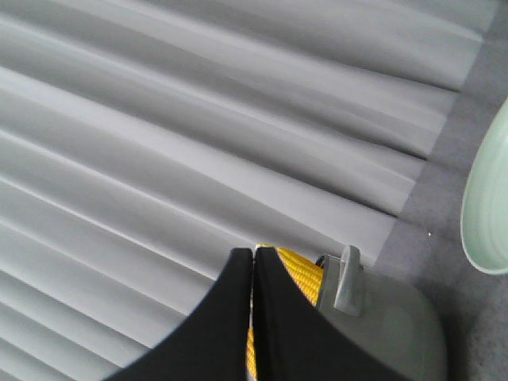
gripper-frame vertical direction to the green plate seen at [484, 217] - down
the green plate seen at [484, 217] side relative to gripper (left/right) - right
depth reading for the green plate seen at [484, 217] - 38 centimetres
